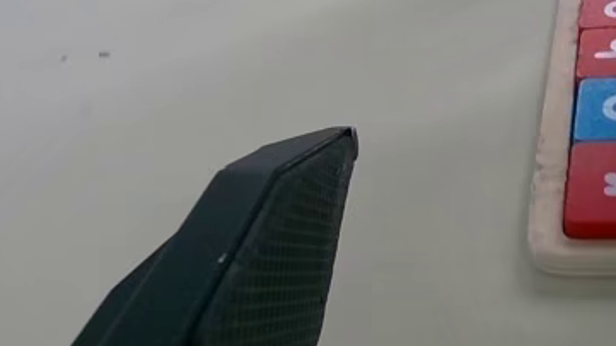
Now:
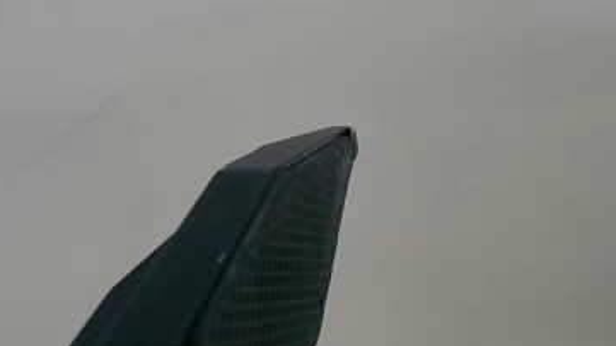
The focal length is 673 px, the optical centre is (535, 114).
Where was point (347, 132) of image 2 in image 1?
on the gripper
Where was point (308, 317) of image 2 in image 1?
on the gripper
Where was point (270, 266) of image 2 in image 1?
on the gripper
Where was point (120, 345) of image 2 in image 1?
on the gripper
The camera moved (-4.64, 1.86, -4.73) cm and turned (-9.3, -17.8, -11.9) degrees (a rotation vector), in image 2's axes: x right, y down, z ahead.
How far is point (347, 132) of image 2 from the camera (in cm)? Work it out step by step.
In image 1: it moves with the camera, so can't triangulate
Depth ≈ 9.6 cm
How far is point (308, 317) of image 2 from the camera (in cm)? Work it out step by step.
In image 1: it moves with the camera, so can't triangulate
Depth ≈ 8.1 cm
